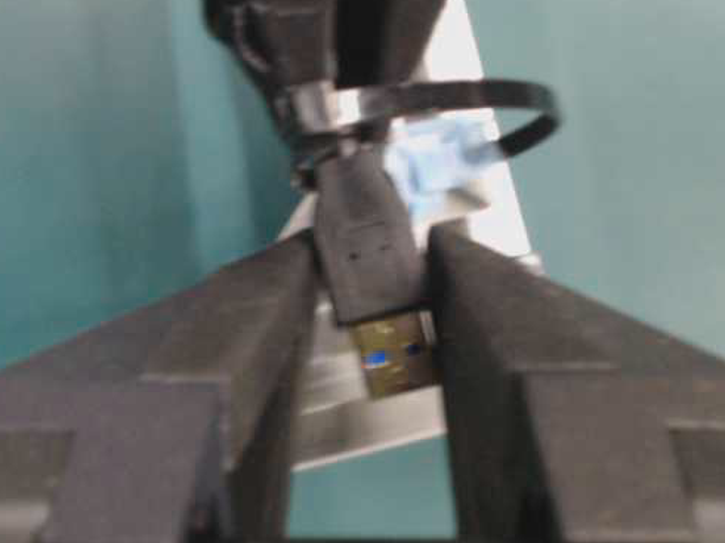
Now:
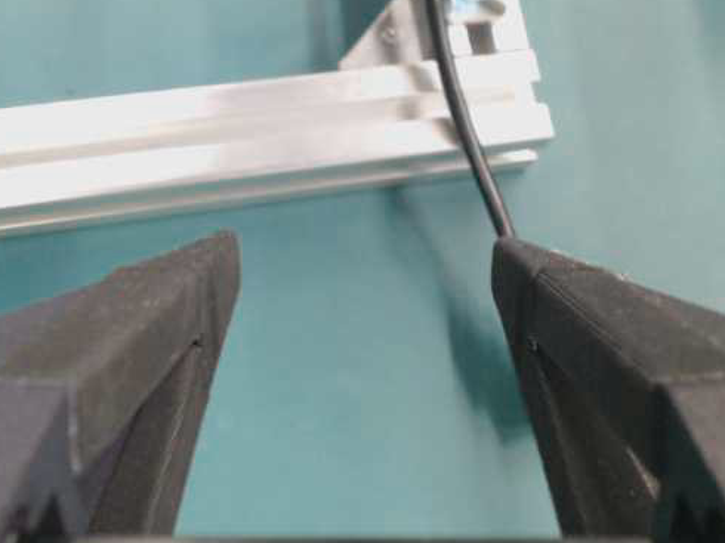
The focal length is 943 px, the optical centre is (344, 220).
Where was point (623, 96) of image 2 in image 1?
[674, 266]
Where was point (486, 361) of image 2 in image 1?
out of view
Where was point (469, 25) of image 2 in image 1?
[433, 223]
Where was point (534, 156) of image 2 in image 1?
hidden
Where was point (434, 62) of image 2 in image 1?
hidden
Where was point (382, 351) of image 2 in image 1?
out of view
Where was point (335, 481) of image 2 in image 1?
out of view
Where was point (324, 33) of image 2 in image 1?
[222, 213]
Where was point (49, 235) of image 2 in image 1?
out of view
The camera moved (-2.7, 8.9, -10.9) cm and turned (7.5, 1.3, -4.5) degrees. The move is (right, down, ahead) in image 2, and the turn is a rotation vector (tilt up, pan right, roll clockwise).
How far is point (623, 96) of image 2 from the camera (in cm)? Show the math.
Match in image 1: (674, 266)
Lens distortion: small
Without the rotation = (674, 266) rotated by (-7.5, -1.3, 4.5) degrees = (646, 416)
Shift in y = 416 - 96 = 320 px
Pixels from centre = 416 - 220 = 196 px
Depth = (focal length * move down - pixels from centre * move ahead) / shift = (943 * 8.9 - 196 * (-10.9)) / 320 = (8392.7 - (-2136.4)) / 320 = 10529.1 / 320 = 32.9 cm
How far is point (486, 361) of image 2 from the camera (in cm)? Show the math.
Match in image 1: out of view, so can't triangulate
Estimated depth ≈ 29.7 cm
